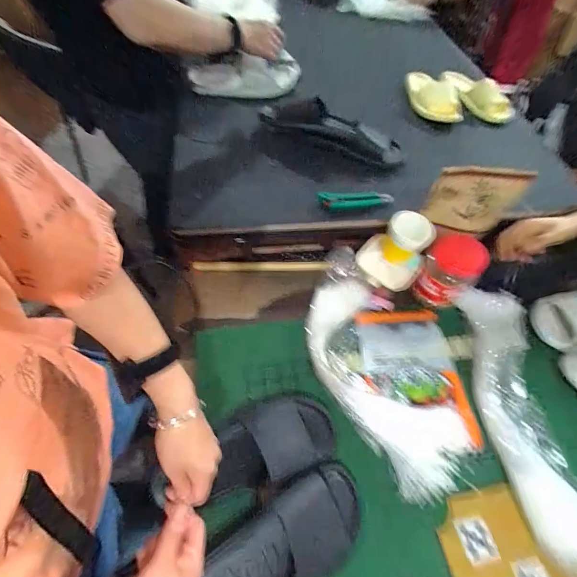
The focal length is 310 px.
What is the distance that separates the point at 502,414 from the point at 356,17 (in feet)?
5.617

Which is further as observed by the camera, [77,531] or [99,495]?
[99,495]

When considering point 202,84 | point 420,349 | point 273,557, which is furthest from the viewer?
point 202,84

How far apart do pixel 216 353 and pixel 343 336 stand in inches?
10.92

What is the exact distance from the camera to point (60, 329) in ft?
1.477

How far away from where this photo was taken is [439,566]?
0.430 metres

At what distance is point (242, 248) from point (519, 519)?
0.627 metres

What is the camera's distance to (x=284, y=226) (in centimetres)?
63.4

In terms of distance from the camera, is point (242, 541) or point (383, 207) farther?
point (383, 207)

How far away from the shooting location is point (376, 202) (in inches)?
26.06

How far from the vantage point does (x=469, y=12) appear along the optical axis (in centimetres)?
148.7

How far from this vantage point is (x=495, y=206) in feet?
1.933

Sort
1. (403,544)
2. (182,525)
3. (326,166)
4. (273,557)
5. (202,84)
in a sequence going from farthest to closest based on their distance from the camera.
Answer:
(202,84)
(326,166)
(403,544)
(273,557)
(182,525)

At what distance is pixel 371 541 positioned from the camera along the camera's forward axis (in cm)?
46.3

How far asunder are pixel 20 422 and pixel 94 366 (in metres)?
0.206

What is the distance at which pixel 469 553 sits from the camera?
44.8 centimetres

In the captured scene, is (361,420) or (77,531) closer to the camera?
(77,531)

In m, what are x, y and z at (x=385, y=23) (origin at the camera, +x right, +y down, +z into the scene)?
(0.458, -1.259, 1.466)

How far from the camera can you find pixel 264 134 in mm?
752

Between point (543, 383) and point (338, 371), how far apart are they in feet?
1.404

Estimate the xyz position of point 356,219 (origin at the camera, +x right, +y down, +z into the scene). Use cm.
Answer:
(14.2, -14.5, 65.2)

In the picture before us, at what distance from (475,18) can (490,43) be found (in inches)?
9.68

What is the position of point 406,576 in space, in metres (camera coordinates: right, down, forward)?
(0.159, 0.386, 0.432)
